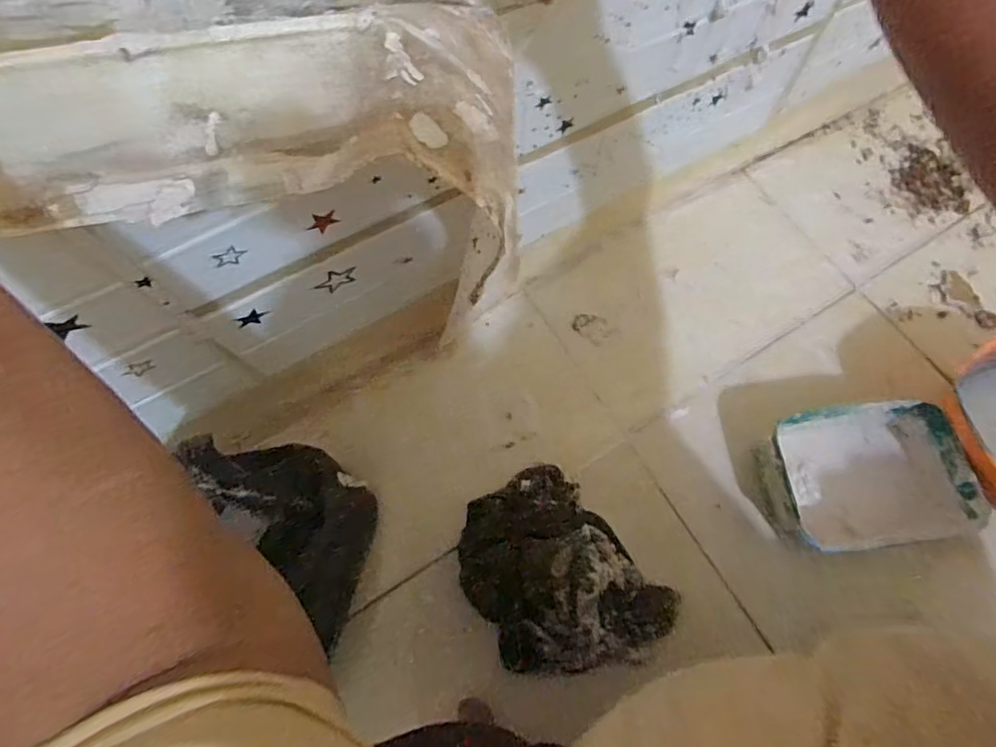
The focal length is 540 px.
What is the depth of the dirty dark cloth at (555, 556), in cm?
56.0
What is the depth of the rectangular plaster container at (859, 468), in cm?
60.6
